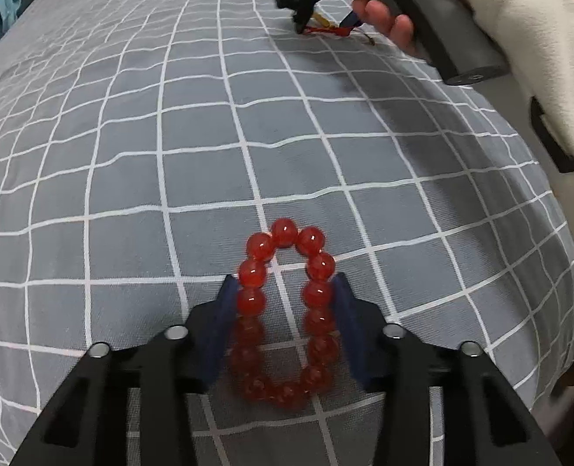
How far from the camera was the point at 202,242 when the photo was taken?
124 mm

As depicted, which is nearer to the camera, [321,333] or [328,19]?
[321,333]

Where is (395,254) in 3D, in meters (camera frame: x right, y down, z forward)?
(0.056, 0.012, 0.131)

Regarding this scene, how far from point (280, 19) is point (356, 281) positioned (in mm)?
300

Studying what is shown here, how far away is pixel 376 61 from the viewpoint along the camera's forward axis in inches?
8.15

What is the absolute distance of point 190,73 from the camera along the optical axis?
172 mm

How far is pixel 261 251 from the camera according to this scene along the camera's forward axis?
0.122 metres

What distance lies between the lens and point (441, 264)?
131 mm

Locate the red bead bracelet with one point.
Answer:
(285, 316)

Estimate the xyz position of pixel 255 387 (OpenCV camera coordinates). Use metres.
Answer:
(-0.013, 0.064, 0.097)

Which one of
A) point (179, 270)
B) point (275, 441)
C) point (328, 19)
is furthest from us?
point (328, 19)

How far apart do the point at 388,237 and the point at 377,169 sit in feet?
0.142

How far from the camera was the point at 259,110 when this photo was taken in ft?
0.523

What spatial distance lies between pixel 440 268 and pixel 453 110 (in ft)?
0.520

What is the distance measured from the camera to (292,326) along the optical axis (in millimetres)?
116

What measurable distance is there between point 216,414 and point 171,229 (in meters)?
0.089

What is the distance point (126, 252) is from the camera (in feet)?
0.374

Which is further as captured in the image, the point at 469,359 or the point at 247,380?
the point at 247,380
